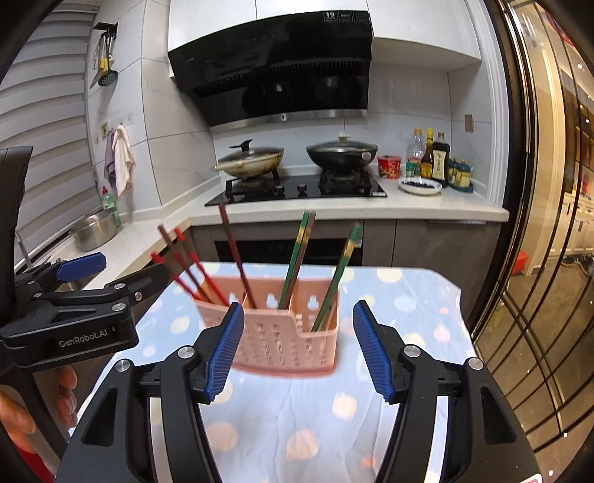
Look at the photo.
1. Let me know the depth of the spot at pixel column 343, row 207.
74.8 centimetres
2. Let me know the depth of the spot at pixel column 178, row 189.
96.0 centimetres
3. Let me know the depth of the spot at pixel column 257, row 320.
25.2 centimetres
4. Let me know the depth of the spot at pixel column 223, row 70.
74.7 centimetres
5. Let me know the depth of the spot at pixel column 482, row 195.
80.3 centimetres
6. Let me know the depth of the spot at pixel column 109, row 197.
82.0 centimetres
